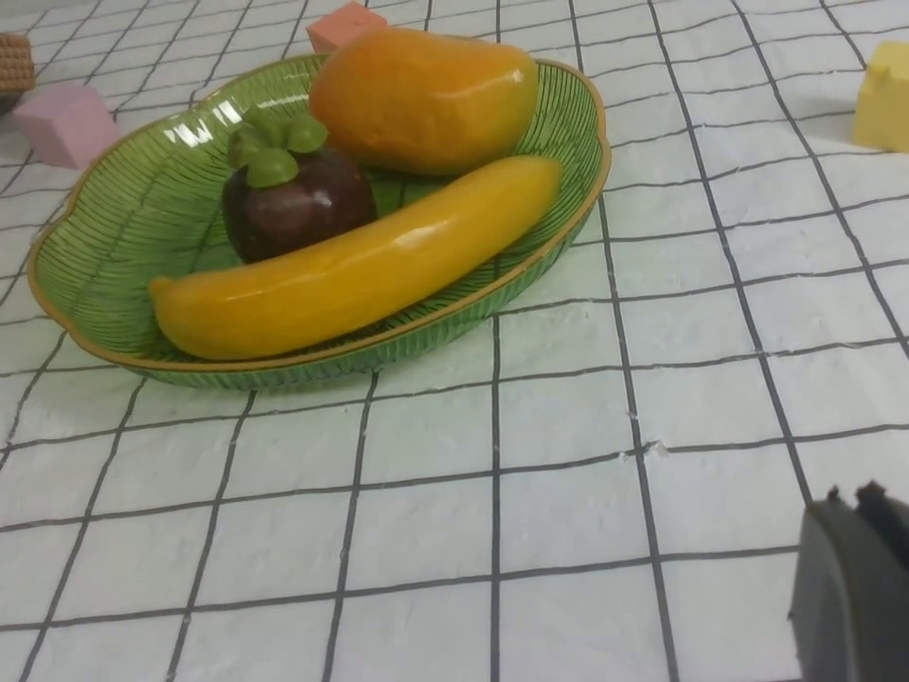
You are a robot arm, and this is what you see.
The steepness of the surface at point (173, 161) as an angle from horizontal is 56°.
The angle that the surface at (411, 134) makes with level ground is 76°.
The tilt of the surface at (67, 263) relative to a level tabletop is 62°.
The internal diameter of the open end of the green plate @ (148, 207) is 0.233 m.
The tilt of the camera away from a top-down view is 49°.
